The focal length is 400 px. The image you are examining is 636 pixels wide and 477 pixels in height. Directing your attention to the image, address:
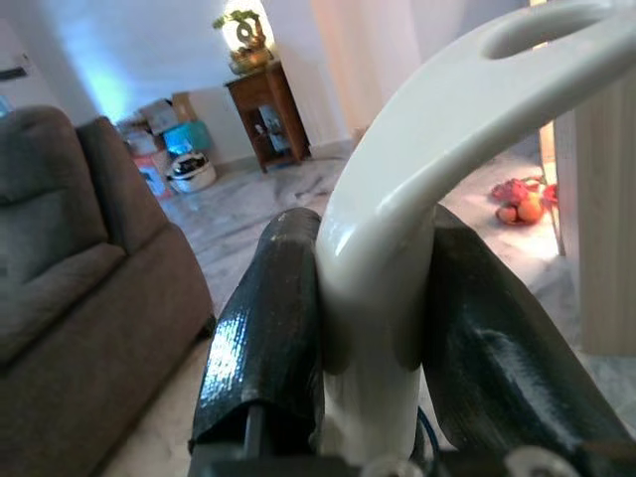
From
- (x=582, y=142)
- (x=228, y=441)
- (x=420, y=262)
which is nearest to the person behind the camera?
(x=420, y=262)

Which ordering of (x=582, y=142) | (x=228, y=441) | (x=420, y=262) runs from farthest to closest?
(x=582, y=142)
(x=228, y=441)
(x=420, y=262)

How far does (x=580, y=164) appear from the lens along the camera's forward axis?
2.365 feet

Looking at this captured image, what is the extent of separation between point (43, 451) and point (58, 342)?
0.23 metres

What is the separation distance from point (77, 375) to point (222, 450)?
1.07 metres

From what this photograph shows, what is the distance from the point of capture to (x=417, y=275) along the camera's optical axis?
65 millimetres

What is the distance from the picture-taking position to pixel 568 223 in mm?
964

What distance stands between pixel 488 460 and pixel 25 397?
1.07 meters

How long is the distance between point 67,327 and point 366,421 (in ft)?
3.51

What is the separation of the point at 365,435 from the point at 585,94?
0.299 feet

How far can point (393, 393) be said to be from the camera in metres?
0.08

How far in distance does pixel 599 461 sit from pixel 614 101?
2.453ft

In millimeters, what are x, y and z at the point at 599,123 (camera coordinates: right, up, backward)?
(466, 181, -665)

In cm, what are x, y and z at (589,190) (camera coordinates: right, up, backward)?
(50.5, 7.9, -74.5)

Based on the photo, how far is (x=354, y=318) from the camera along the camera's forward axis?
0.221 feet

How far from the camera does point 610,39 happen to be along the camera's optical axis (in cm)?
8.2

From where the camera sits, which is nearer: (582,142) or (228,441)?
(228,441)

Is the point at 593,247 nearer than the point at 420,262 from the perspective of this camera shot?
No

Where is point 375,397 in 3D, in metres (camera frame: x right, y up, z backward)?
(0.011, -0.032, -0.080)

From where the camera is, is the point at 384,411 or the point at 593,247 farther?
the point at 593,247

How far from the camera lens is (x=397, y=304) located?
64 mm

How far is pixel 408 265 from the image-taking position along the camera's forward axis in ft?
0.21

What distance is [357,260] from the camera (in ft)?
0.21
